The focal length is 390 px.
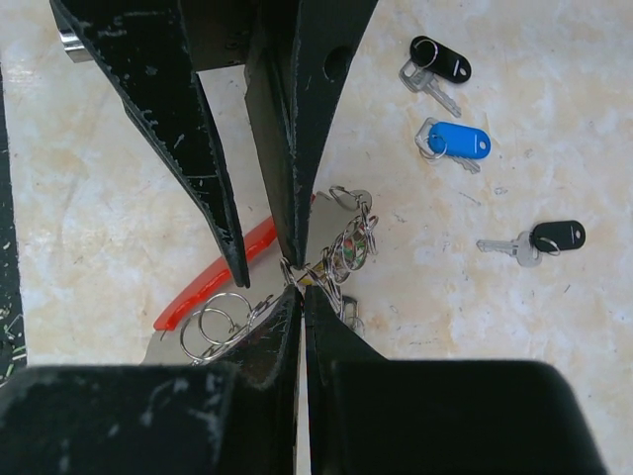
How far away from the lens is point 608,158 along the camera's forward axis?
300 mm

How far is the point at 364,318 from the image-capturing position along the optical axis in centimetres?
25.6

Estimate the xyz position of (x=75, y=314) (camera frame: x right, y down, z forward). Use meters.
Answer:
(-0.138, 0.042, 0.221)

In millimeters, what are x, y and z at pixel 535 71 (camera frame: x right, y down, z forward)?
(165, -127, 288)

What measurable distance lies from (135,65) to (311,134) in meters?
0.05

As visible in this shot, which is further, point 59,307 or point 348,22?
point 59,307

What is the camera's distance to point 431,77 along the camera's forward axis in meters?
0.27

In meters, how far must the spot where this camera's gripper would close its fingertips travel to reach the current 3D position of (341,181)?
0.12

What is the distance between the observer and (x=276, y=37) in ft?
0.31

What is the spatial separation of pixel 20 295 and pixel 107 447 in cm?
24.2

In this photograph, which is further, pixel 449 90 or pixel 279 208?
pixel 449 90

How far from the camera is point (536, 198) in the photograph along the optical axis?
28.5 centimetres

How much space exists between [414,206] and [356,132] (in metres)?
0.06

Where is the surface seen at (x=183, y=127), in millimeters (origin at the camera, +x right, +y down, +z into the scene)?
(-31, -27, 91)

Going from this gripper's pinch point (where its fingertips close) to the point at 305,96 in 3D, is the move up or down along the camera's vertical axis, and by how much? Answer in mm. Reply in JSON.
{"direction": "up", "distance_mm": 56}

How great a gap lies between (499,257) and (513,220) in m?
0.03

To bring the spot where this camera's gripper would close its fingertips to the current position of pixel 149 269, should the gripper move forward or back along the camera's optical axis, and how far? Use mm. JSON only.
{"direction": "forward", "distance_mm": 80}

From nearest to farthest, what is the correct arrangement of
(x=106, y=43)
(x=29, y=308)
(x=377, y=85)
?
1. (x=106, y=43)
2. (x=29, y=308)
3. (x=377, y=85)

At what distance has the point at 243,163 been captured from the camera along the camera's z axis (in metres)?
0.24

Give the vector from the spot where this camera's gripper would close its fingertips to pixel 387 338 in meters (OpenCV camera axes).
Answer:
(0.051, 0.045, 0.109)

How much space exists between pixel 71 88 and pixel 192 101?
18.7 centimetres

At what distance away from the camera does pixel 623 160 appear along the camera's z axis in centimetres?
30.3

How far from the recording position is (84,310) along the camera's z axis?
0.727 feet

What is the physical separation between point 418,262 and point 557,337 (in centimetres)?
12.6

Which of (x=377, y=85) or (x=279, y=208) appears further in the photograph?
(x=377, y=85)

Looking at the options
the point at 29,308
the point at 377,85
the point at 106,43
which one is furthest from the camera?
the point at 377,85

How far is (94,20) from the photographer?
66 millimetres
